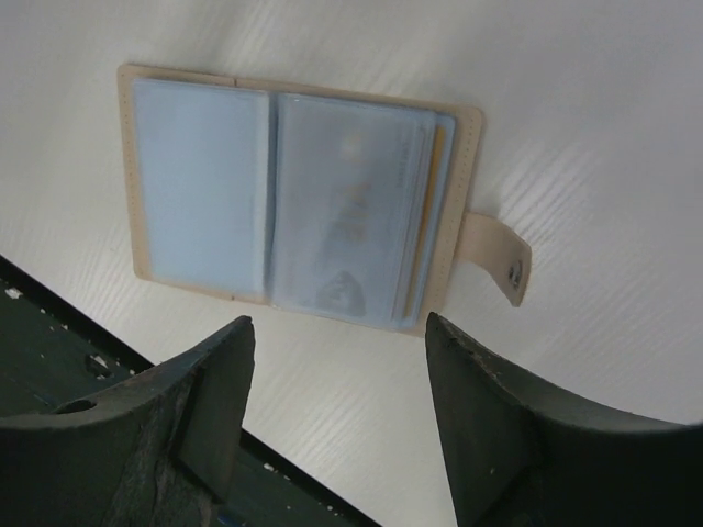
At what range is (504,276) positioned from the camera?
0.159 m

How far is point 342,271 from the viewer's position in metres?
0.197

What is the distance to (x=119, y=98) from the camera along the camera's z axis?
19.6 cm

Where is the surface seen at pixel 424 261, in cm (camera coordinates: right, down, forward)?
(3.2, -0.2, 18.9)

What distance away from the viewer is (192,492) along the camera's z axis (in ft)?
0.283

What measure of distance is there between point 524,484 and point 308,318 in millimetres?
158

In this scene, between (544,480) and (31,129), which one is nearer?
(544,480)

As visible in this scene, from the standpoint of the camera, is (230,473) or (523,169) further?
(523,169)

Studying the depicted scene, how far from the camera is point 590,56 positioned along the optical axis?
15.4 centimetres

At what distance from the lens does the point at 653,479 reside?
0.045 metres

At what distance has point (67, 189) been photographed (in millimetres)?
221

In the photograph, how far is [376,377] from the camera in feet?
0.731

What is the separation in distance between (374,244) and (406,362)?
0.066 m

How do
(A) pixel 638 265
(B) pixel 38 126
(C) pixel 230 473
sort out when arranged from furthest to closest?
(B) pixel 38 126 → (A) pixel 638 265 → (C) pixel 230 473

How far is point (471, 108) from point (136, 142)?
0.152 m

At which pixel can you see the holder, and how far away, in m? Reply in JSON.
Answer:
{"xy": [297, 203], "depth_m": 0.193}

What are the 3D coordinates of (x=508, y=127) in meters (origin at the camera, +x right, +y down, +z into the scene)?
(0.061, -0.055, 0.168)

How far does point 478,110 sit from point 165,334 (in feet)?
0.651
